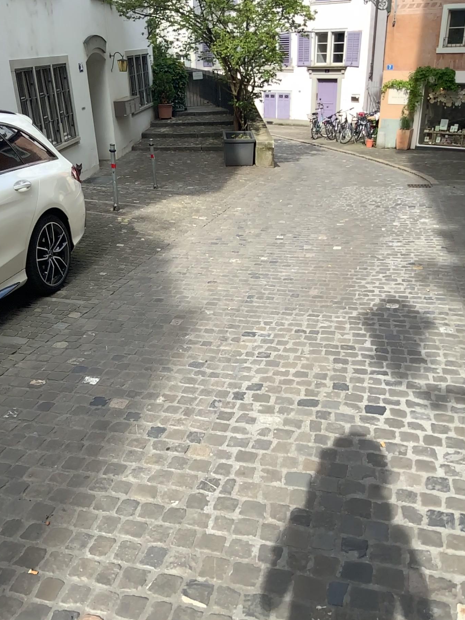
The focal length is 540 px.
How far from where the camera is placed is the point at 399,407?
2793mm

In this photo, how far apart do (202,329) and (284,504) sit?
1.78 m

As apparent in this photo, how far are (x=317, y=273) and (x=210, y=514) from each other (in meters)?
3.08

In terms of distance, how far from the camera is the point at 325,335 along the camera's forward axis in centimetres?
363

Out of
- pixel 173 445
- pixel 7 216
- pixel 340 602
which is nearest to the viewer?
pixel 340 602

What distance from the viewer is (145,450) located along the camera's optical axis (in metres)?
2.52

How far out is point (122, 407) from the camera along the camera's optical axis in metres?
2.88

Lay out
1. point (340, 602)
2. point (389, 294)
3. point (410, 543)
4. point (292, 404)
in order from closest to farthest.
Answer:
point (340, 602), point (410, 543), point (292, 404), point (389, 294)

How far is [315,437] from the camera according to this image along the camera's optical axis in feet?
8.45

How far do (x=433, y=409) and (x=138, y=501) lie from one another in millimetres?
1530

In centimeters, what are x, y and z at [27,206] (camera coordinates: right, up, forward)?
(-152, 77, 401)

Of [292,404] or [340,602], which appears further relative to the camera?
[292,404]

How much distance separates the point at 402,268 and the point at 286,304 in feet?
4.54

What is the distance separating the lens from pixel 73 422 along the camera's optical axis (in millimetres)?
2745

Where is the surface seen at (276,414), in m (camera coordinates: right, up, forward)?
(0.22, -0.53, 2.77)

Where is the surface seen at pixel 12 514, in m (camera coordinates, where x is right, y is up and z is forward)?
(-0.87, -0.81, 2.15)

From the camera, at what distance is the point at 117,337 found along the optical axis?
12.1ft

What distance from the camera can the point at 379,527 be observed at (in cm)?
203

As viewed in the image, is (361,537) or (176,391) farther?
(176,391)

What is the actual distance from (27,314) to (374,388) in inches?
102

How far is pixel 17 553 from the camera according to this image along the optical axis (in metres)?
1.96

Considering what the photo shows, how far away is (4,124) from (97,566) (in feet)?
11.8

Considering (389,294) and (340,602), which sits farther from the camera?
(389,294)
